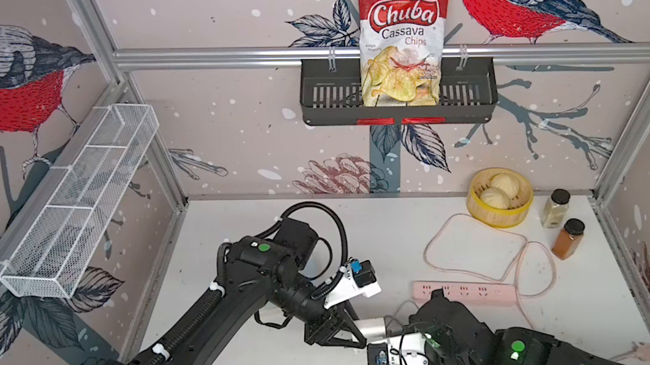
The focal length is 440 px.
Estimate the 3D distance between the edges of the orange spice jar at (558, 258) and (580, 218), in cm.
10.9
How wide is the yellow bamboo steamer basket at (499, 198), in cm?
17.9
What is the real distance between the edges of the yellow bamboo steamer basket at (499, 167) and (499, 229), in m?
0.18
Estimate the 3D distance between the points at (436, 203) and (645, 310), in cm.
56.5
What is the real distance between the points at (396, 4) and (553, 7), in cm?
33.0
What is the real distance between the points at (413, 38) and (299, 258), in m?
0.49
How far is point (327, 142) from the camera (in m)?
1.16
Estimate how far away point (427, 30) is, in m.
0.86
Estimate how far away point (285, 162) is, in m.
1.20
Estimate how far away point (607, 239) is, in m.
1.15
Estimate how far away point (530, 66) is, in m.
1.02
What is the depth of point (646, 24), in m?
0.93
